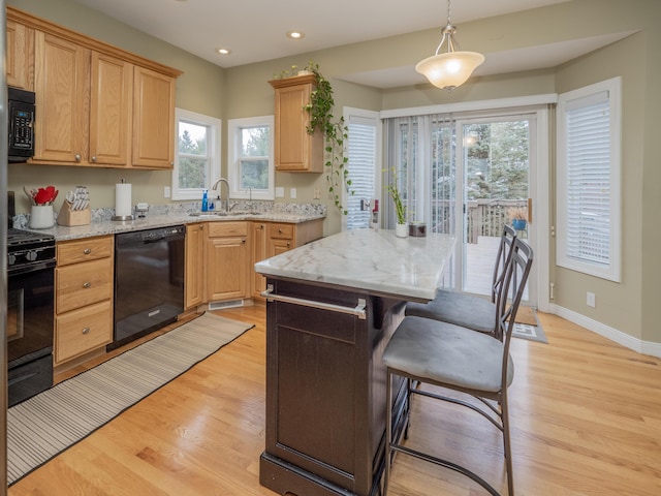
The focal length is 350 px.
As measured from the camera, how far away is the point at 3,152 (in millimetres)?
682

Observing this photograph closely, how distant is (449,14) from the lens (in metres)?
3.21

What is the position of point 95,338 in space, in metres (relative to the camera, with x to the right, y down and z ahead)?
(-1.74, 0.67, 2.61)

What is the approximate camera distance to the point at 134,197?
143 inches

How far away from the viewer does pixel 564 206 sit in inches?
142

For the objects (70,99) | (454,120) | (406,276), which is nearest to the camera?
(406,276)

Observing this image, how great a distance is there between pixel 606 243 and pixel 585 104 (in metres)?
1.32

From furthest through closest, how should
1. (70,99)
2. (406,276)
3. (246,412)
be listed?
(70,99) → (246,412) → (406,276)

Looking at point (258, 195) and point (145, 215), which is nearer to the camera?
point (145, 215)

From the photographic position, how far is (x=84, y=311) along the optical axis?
2514 millimetres

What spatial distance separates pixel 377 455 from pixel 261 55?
4.31 m

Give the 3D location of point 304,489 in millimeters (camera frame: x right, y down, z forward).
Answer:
(-106, 975, 1427)

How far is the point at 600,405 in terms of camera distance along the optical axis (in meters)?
2.14

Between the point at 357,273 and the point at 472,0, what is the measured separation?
2.95m

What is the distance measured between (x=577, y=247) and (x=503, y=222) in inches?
29.8

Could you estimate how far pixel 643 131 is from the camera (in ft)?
9.23

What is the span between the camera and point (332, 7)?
10.3 feet

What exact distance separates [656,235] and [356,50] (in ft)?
10.7

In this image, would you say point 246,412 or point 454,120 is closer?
point 246,412

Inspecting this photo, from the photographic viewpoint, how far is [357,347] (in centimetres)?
131

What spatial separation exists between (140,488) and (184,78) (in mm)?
4023

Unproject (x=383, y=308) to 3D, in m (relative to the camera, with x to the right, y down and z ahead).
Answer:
(0.21, 0.23, 1.37)
